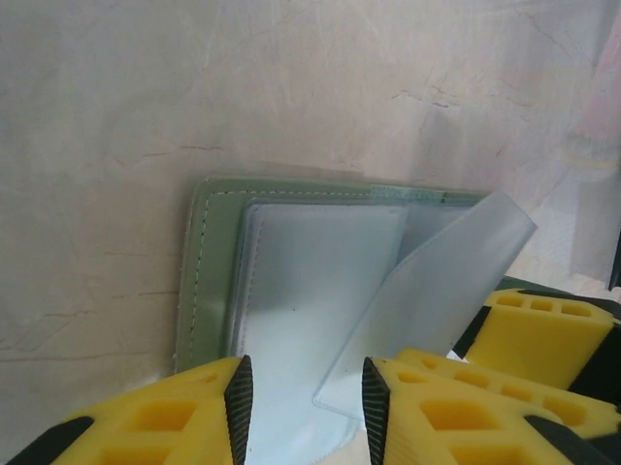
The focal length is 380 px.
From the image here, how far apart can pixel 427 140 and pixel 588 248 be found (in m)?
0.299

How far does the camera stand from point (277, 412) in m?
0.112

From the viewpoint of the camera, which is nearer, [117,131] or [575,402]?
[117,131]

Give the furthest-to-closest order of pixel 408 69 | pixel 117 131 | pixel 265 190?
pixel 408 69, pixel 265 190, pixel 117 131

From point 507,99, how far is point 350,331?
12.2cm

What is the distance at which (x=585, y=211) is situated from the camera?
29.6cm

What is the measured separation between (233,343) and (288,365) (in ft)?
0.071

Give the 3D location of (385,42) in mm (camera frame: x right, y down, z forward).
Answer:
(23, -55, 108)

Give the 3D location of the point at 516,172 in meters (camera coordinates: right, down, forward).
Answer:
(0.108, -0.031, 0.193)

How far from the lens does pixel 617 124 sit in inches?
11.02

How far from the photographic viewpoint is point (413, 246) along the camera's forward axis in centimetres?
13.8

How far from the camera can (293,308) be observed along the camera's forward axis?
0.105 m

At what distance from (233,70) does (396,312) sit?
0.302ft

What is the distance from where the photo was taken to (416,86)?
0.123 m

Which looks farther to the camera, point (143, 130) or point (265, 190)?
point (265, 190)

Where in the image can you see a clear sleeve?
[437,281]

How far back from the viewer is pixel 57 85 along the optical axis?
6.4cm

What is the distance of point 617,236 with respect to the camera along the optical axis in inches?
16.05
